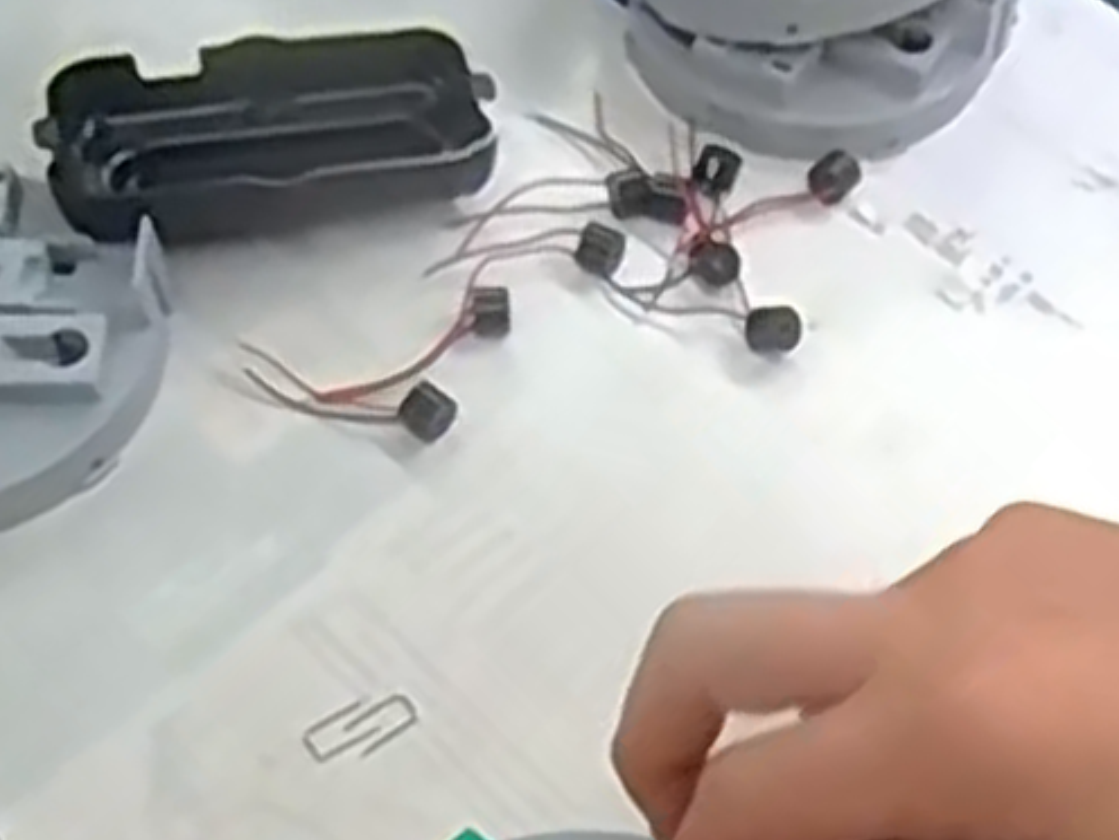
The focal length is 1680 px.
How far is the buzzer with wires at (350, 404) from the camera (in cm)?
41.6
